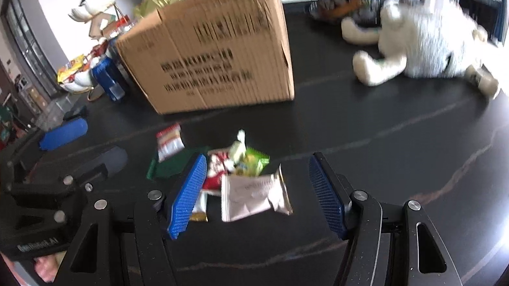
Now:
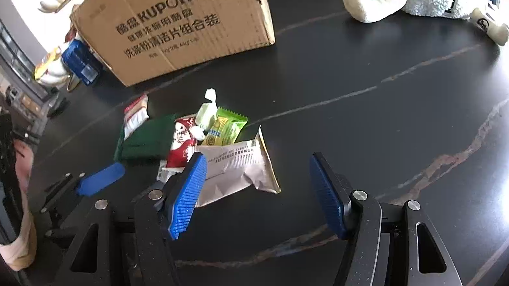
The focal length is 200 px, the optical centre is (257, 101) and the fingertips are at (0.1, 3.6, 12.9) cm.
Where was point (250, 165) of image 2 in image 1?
[271, 192]
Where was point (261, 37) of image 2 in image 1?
[284, 93]
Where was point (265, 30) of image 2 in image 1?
[288, 88]
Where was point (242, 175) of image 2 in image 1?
[266, 200]
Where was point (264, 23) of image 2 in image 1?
[288, 82]
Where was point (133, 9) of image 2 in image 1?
[180, 54]
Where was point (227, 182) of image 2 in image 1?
[254, 203]
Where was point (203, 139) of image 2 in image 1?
[233, 170]
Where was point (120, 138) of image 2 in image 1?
[153, 159]
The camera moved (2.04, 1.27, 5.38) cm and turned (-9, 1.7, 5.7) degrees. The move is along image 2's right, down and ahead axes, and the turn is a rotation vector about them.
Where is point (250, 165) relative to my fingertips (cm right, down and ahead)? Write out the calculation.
Same point in image 1: (271, 192)
Lens distortion: too large to triangulate
Estimated depth ≈ 12.6 cm
Right of the camera ≈ -0.5 cm
Down from the camera ≈ 4.2 cm
From the fingertips = (right, down, depth) - fingertips = (-0.5, 4.2, 12.6) - (0.1, 3.6, 12.9) = (-0.6, 0.6, -0.3) cm
Is that point where the fingertips would close? yes
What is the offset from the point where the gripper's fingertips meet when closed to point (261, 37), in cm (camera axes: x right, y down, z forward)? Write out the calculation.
Same point in image 1: (284, 93)
Lens distortion: too large to triangulate
Estimated depth ≈ 20.8 cm
Right of the camera ≈ 0.4 cm
Down from the camera ≈ -7.0 cm
From the fingertips = (right, down, depth) - fingertips = (0.4, -7.0, 20.8) - (0.1, 3.6, 12.9) = (0.3, -10.6, 7.9) cm
Is that point where the fingertips would close? no
